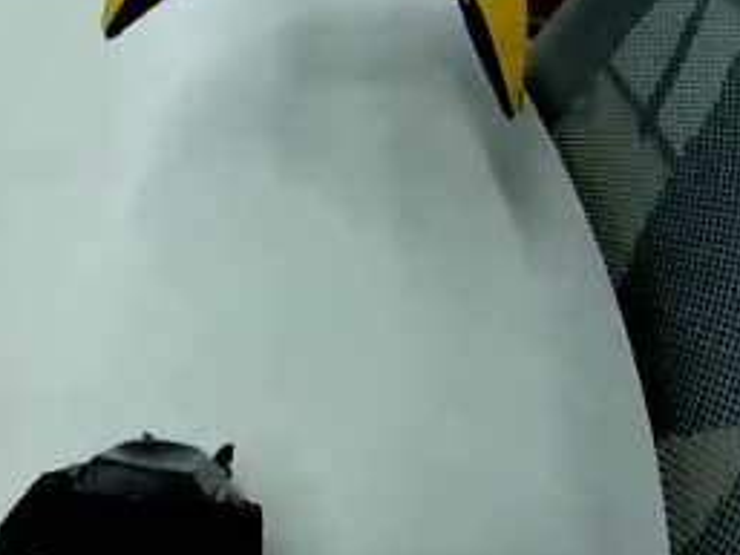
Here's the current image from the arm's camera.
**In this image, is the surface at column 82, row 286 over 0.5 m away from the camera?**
nope

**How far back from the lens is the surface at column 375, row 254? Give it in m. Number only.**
0.243

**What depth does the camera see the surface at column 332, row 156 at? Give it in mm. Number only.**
281

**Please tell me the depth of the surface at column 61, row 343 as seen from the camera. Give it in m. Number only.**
0.188

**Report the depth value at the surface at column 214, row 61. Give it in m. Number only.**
0.327

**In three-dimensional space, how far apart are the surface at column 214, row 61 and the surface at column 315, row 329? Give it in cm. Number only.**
19.3

